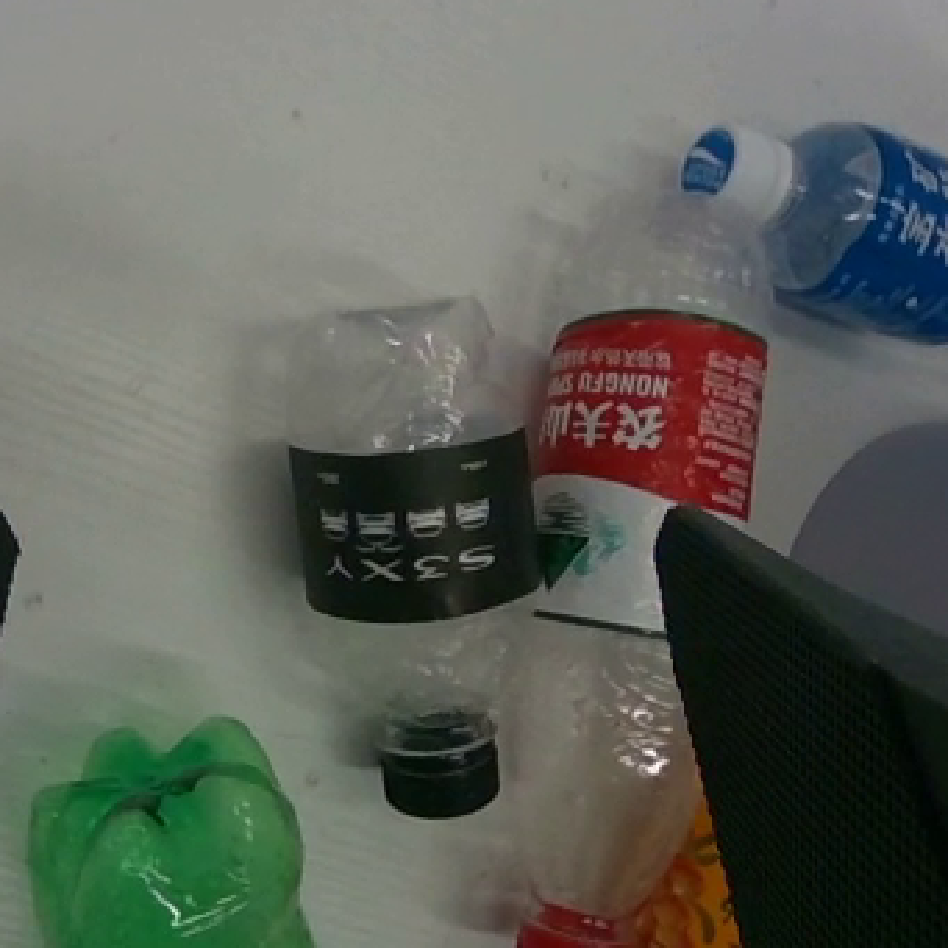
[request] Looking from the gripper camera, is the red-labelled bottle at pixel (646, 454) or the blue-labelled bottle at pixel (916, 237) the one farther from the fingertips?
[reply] The blue-labelled bottle
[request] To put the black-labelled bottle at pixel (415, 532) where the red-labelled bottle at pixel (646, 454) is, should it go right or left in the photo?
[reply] Right
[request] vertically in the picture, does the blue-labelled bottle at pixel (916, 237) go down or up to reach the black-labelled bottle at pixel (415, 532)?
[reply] Down
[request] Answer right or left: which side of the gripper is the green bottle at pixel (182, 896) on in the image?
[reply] Left
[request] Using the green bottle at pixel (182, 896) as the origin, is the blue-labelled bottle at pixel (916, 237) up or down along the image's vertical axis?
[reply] Up
